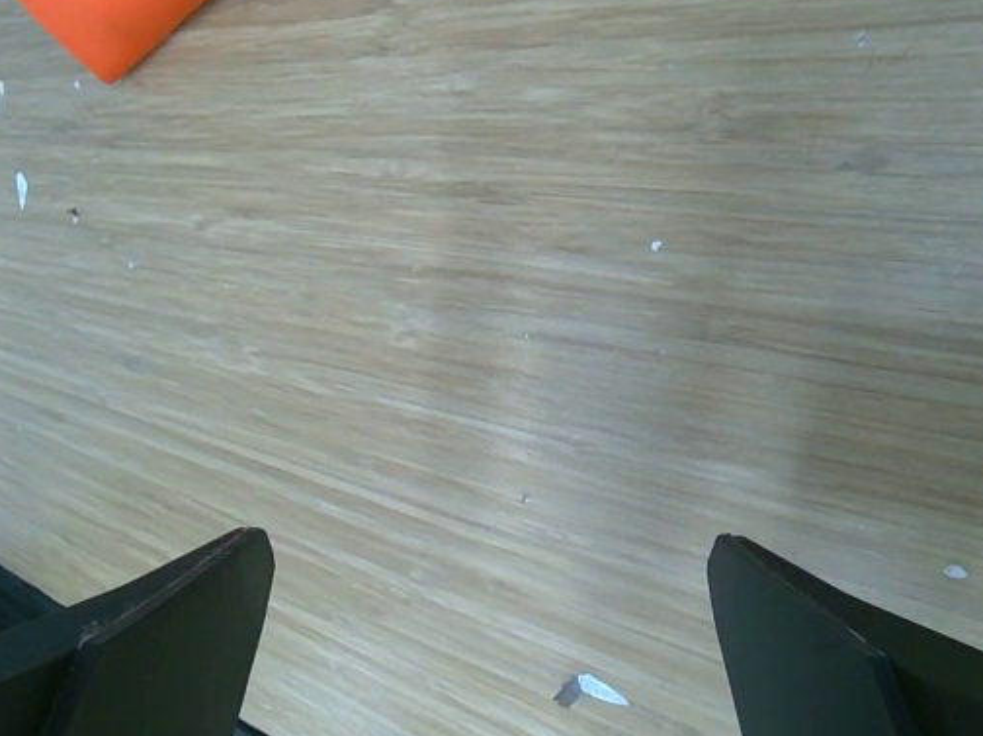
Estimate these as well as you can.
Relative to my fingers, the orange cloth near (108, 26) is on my left.
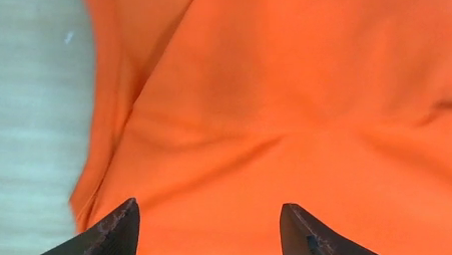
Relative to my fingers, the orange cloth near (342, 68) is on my right.
